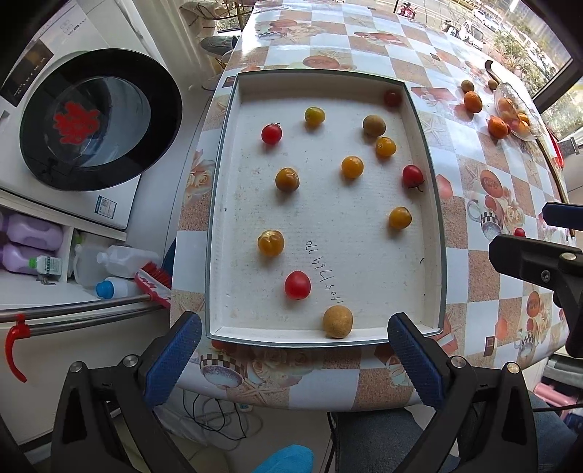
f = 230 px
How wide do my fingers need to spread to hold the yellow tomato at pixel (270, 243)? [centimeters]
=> 2.3 centimetres.
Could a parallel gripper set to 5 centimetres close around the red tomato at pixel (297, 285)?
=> Yes.
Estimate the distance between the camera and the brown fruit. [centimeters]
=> 17.1 centimetres.
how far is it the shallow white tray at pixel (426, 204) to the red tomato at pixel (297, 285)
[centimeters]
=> 15.2 centimetres.
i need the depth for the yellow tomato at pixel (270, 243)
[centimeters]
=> 18.6 centimetres.
